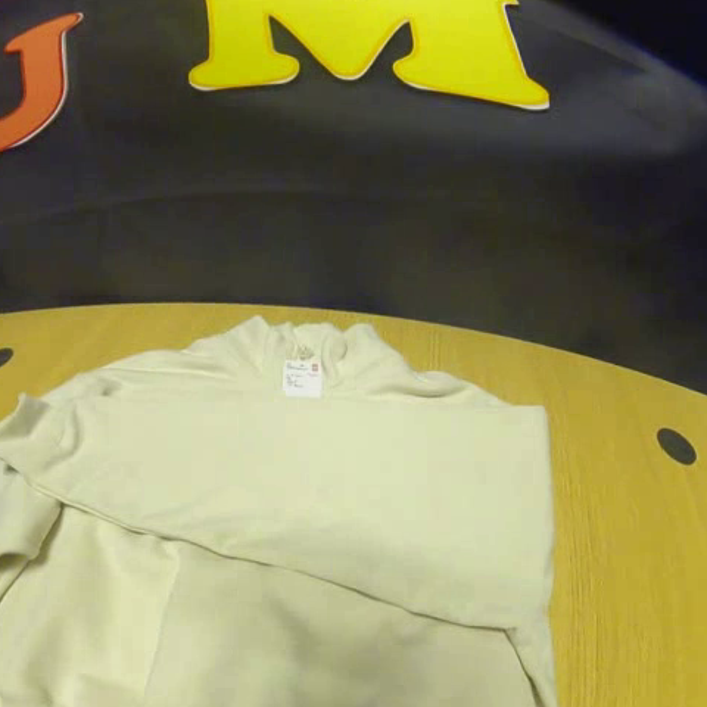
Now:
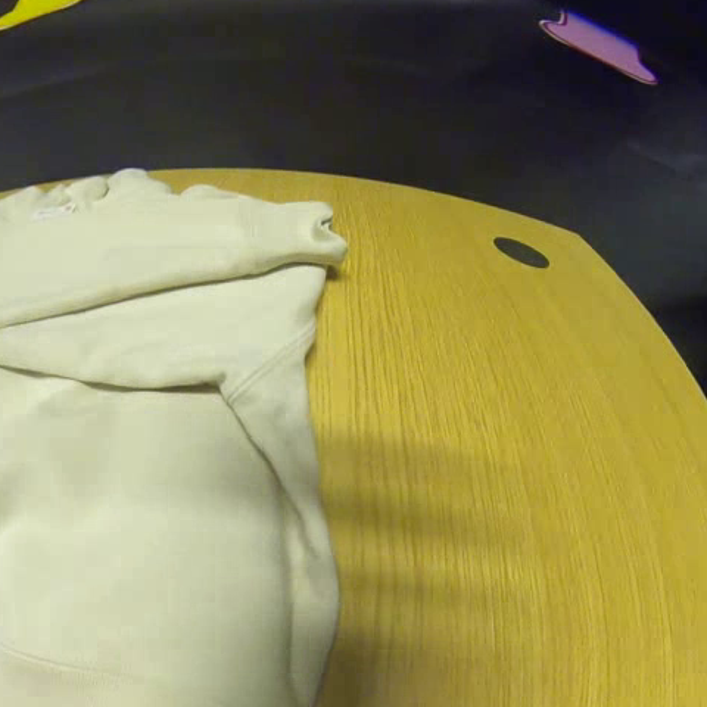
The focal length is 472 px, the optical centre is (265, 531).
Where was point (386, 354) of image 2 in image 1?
[592, 584]
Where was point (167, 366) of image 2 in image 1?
[474, 608]
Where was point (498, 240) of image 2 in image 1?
[661, 431]
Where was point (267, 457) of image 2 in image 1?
[534, 684]
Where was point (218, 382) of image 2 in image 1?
[508, 627]
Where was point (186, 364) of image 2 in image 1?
[486, 609]
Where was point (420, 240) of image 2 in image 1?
[608, 444]
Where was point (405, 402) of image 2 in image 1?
[601, 627]
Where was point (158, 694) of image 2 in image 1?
out of view
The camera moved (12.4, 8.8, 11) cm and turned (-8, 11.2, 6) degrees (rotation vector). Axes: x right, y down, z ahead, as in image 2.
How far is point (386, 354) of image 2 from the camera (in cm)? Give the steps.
Match in image 1: (592, 584)
Lens distortion: too large to triangulate
Depth by eye ≈ 23.8 cm
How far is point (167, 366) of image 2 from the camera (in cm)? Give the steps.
Match in image 1: (474, 608)
Lens distortion: too large to triangulate
Depth by eye ≈ 19.7 cm
